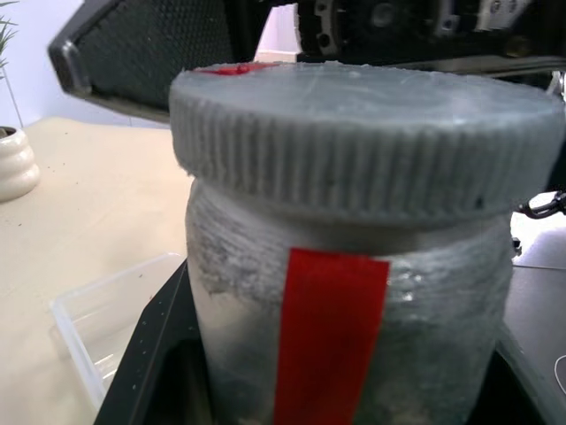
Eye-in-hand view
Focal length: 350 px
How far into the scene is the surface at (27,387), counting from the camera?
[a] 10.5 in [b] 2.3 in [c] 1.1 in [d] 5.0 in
[a]
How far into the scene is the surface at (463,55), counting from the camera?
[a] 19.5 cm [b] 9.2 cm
[b]
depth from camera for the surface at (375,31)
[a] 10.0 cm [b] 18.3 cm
[a]
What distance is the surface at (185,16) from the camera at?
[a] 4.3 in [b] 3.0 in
[b]
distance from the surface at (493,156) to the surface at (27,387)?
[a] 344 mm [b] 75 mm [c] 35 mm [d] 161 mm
[a]
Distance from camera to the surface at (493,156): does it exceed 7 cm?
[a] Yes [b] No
[b]
